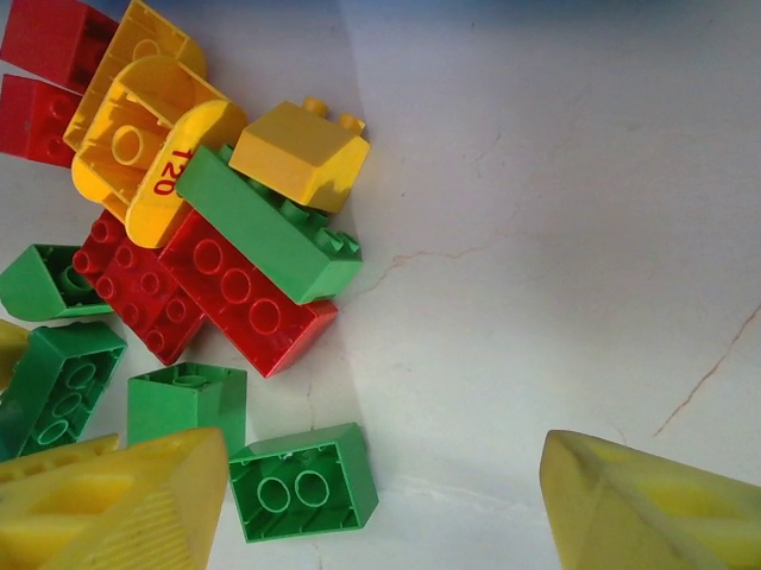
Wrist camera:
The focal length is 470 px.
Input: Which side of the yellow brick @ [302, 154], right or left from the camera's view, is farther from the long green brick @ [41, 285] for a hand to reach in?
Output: right
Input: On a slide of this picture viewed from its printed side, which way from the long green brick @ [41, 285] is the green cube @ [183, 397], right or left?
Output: right
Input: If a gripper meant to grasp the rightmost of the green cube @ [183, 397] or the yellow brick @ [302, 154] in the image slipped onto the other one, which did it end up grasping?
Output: the green cube
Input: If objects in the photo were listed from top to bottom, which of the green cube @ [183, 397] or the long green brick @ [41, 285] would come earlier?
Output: the long green brick
